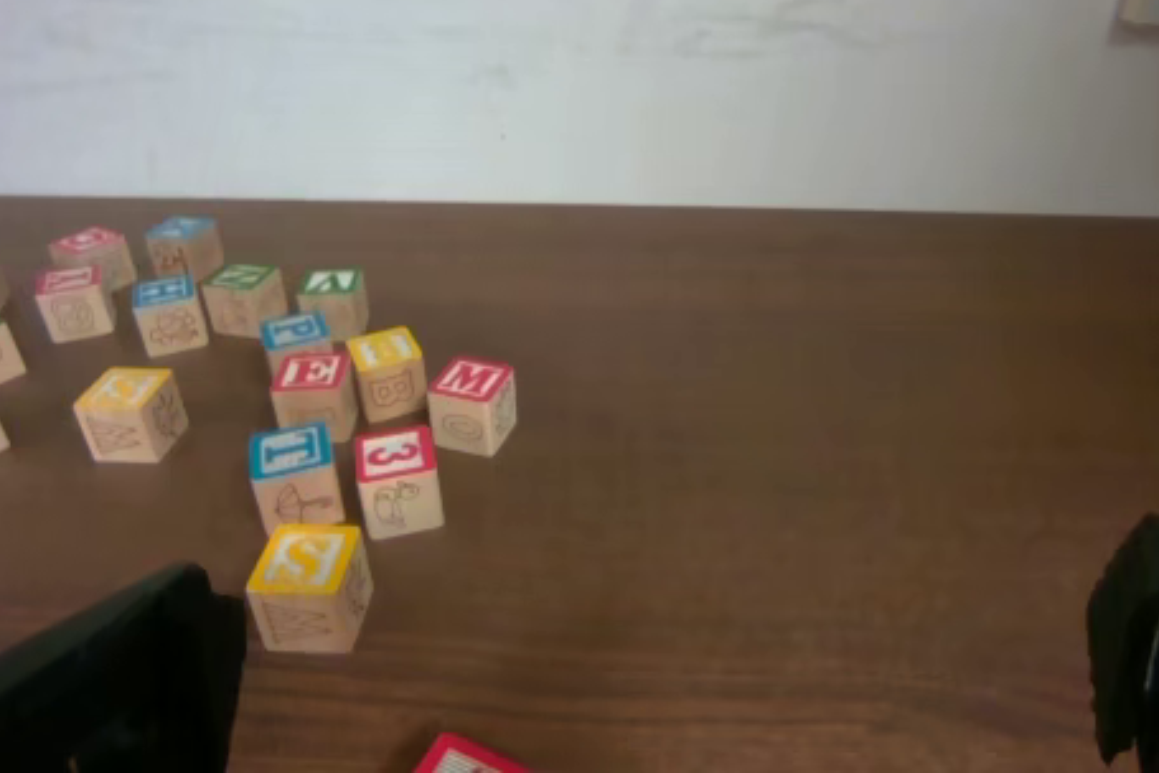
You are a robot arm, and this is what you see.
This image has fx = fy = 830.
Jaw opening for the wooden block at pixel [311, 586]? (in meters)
Looks like 0.042 m.
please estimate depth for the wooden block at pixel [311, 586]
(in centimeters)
The camera is 27.2 cm from the wooden block at pixel [311, 586].
